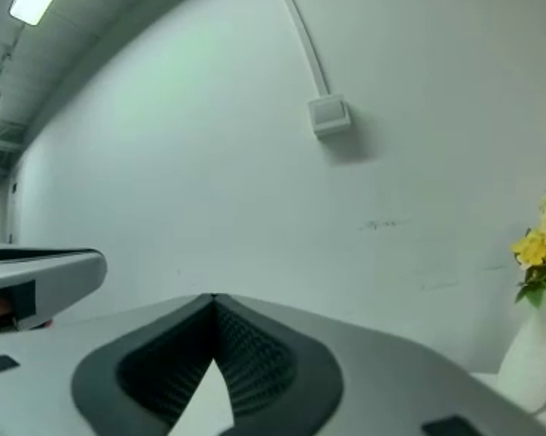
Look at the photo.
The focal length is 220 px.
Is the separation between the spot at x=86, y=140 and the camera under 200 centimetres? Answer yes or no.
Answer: Yes
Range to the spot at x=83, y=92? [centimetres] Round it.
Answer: Around 101 centimetres
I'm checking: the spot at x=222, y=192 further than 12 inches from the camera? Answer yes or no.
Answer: Yes
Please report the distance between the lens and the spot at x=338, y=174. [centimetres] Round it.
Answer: Around 53 centimetres
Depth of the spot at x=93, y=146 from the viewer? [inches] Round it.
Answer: Around 36 inches
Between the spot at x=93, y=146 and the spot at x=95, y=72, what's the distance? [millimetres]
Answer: Around 613 millimetres
